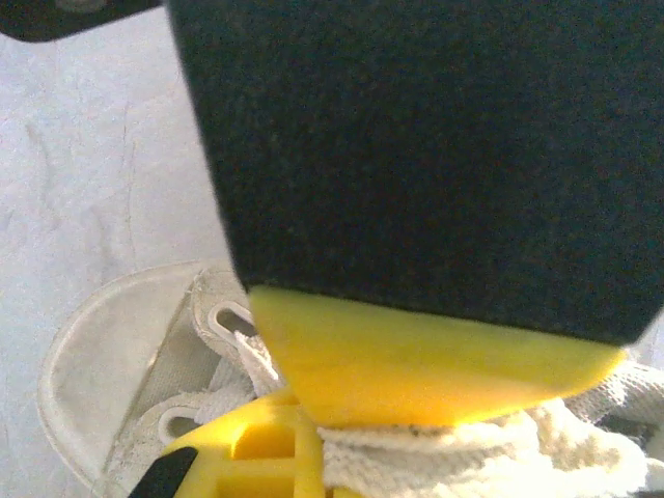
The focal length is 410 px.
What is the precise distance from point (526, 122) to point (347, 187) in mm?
14

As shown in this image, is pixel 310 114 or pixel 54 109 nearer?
pixel 310 114

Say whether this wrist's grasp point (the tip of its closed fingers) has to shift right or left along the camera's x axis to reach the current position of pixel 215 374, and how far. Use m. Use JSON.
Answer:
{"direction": "left", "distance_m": 0.036}

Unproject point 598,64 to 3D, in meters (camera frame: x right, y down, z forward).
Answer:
(0.020, -0.013, 0.029)

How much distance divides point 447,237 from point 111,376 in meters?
0.131

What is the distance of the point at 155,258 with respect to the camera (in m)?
0.207

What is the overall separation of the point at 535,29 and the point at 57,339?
0.533ft

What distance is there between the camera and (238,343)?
0.414ft

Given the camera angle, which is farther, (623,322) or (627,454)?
(627,454)

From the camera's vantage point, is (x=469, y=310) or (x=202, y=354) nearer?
(x=469, y=310)

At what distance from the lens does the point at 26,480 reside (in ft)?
0.551

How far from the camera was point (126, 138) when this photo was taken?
0.249 metres

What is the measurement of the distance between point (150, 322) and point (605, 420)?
132 mm

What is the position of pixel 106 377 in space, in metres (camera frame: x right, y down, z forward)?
(-0.070, 0.041, 0.130)

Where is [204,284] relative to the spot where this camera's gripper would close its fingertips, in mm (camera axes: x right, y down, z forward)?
(-44, -23, 51)

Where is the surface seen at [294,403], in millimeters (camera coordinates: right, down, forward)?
(-6, 30, 80)

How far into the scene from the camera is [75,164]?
245 millimetres

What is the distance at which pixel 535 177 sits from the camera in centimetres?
3.1

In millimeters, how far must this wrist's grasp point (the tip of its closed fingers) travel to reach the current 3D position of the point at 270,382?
28

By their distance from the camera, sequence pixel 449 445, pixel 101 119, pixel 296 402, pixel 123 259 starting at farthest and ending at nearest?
pixel 101 119
pixel 123 259
pixel 296 402
pixel 449 445

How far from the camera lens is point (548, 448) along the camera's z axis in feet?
0.216

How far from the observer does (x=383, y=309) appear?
3.7cm

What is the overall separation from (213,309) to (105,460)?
54mm

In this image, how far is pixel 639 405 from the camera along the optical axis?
0.291ft

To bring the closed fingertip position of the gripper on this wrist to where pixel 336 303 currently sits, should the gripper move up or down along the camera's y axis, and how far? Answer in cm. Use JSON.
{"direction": "up", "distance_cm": 3.0}

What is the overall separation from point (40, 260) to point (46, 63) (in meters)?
0.170

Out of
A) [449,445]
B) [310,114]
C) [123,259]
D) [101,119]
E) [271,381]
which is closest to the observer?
[310,114]
